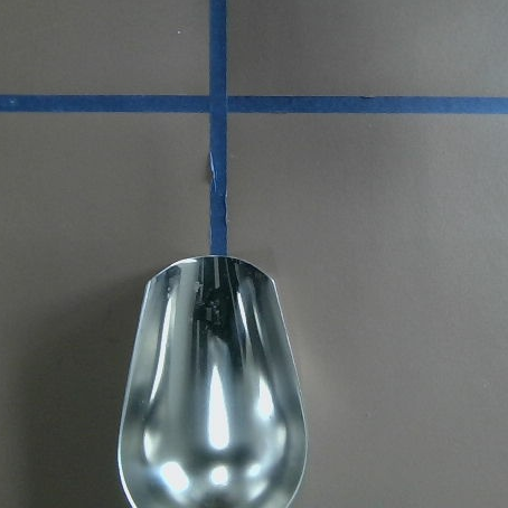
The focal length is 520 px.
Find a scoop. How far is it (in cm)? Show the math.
Position in the image: (213, 429)
Edge pixels: (128, 382), (298, 382)
Span in the image = 298 − 128 = 170 px
Real span ≈ 9.2 cm
Distance = focal length × real span ÷ span in the image = 520 × 9.2 ÷ 170 = 28.1 cm
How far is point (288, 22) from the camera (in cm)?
30.4
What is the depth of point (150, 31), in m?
0.301
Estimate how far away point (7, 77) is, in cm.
29.8
